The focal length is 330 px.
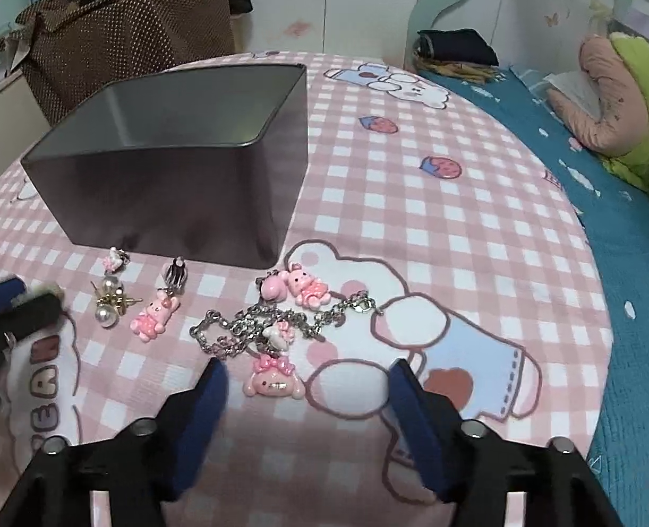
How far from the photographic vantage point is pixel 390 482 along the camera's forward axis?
0.097 metres

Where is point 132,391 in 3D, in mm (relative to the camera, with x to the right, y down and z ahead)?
(-80, 53, 113)

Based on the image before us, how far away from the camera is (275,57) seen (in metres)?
0.354

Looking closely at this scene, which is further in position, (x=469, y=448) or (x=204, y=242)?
(x=204, y=242)

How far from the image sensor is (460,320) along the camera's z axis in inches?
5.49

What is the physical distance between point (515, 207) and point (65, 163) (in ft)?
0.854

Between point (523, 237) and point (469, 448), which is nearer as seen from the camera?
point (469, 448)

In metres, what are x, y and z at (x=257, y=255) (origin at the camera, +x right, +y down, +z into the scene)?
(-0.030, -0.004, 0.147)

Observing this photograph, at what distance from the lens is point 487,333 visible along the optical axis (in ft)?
0.444

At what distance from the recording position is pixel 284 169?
0.472 feet

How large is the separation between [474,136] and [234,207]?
222mm

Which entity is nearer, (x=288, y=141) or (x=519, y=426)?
(x=519, y=426)

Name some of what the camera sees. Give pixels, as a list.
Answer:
- silver charm bracelet (274, 330)
- brown dotted bag (120, 22)

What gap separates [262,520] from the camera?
8.7cm

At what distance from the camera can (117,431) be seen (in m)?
0.102

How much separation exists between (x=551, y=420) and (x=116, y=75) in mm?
966

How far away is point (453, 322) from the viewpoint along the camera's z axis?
139 millimetres

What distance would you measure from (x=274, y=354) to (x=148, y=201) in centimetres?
8.6
